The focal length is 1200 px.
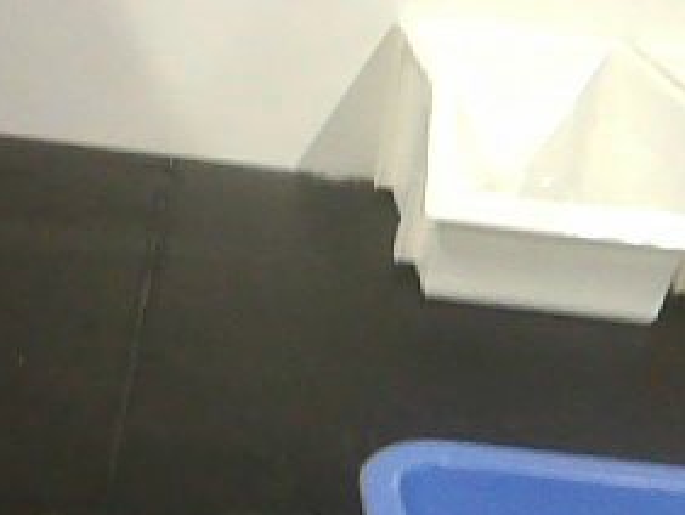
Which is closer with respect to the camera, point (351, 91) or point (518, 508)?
point (518, 508)

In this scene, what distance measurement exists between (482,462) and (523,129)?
39.9cm

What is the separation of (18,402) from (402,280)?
0.823ft

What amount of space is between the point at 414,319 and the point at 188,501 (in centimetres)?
20.9

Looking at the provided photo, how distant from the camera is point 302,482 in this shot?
47.6 centimetres

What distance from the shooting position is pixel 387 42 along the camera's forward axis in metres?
0.809

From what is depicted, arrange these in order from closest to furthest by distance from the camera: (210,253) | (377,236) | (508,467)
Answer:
1. (508,467)
2. (210,253)
3. (377,236)

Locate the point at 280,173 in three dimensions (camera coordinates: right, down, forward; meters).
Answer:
(-0.042, -0.057, 0.814)

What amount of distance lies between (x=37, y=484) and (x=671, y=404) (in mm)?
299

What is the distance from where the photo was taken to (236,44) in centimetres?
80.8

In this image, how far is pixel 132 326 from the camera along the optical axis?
57.3 cm

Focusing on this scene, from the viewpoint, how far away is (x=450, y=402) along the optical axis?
553 millimetres

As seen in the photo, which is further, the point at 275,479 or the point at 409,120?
the point at 409,120

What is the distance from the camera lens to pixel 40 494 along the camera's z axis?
0.439m

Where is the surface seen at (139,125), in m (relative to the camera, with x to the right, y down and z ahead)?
(-0.140, -0.093, 0.824)

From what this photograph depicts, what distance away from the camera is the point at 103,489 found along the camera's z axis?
1.473 ft

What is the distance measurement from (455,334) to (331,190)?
20.6 centimetres

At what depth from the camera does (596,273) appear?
0.656 metres

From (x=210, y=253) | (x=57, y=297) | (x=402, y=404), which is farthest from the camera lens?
(x=210, y=253)

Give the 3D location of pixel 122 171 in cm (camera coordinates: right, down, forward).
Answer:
(-14.3, -5.7, 77.3)

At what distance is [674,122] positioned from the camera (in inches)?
27.06

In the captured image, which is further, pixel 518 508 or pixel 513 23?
pixel 513 23

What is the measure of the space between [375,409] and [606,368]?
13.3cm
